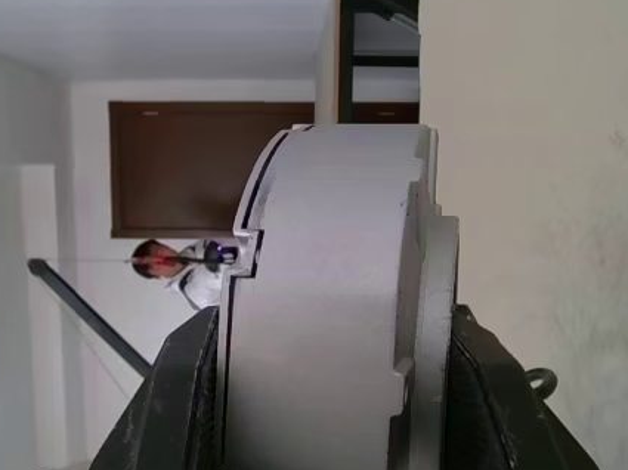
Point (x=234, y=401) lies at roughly 0.079 metres from the camera.
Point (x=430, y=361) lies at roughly 0.083 metres from the camera.
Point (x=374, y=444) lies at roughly 0.075 metres from the camera.
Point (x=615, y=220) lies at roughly 0.264 metres from the camera.
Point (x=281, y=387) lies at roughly 0.077 metres from the camera.
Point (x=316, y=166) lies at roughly 0.093 metres from the camera.
